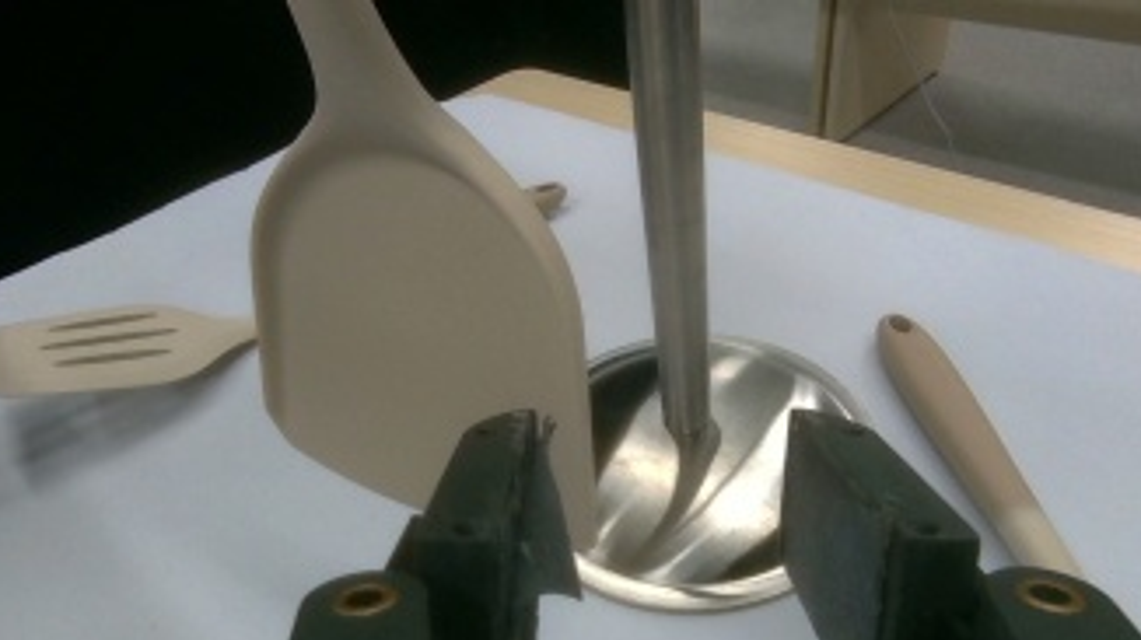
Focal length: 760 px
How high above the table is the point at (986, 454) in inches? 0.7 inches
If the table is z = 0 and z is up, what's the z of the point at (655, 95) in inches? 6.0 inches
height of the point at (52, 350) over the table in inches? 1.4 inches
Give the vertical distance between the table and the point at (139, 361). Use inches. 1.0 inches
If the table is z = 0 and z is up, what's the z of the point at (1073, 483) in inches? 0.0 inches
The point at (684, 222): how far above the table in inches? 4.4 inches
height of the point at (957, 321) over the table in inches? 0.0 inches
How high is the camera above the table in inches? 9.3 inches
